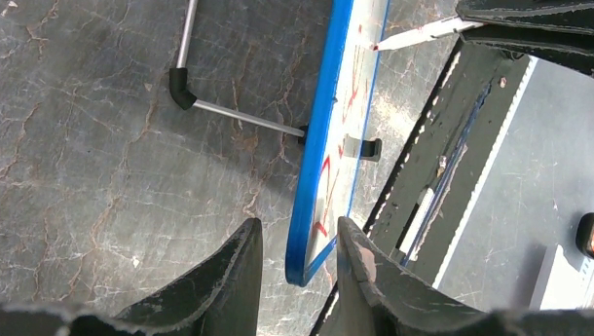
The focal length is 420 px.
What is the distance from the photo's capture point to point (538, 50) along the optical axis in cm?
22.1

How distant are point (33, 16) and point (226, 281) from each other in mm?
200

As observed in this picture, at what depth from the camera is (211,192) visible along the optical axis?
0.280 meters

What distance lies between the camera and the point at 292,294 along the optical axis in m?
0.328

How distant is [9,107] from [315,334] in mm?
269

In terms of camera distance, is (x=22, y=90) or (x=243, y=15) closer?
(x=22, y=90)

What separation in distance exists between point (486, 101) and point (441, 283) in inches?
7.95

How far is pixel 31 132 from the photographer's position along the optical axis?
21.8 cm

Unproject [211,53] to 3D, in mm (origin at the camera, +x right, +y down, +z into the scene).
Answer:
(-54, -73, 270)

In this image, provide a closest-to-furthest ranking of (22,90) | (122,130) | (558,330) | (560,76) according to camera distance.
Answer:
(558,330) < (22,90) < (122,130) < (560,76)

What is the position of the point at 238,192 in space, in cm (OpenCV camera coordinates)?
(-4.1, 1.7, 29.1)

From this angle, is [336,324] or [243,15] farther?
[336,324]

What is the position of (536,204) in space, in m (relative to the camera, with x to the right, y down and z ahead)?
(0.315, 0.048, 0.546)

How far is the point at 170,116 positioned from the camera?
25.9 centimetres

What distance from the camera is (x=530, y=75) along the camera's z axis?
0.502m

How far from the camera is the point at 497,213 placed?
0.490 meters

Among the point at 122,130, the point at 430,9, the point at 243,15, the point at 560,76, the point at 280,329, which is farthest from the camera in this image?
the point at 560,76

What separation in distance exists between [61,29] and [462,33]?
22.1 cm

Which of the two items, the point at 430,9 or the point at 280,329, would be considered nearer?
the point at 280,329

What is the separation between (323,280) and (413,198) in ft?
0.403

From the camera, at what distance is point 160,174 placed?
0.849ft

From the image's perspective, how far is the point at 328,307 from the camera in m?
0.354

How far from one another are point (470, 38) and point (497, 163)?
0.280 m
